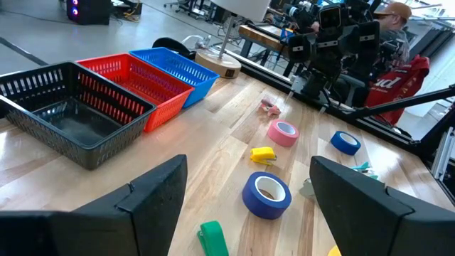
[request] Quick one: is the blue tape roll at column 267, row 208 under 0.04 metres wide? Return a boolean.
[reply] false
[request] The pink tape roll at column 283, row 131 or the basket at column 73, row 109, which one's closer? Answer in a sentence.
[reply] Between the basket at column 73, row 109 and the pink tape roll at column 283, row 131, the one more in the foreground is the basket.
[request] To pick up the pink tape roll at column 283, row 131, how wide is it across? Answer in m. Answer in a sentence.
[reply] The breadth of the pink tape roll at column 283, row 131 is about 0.056 metres.
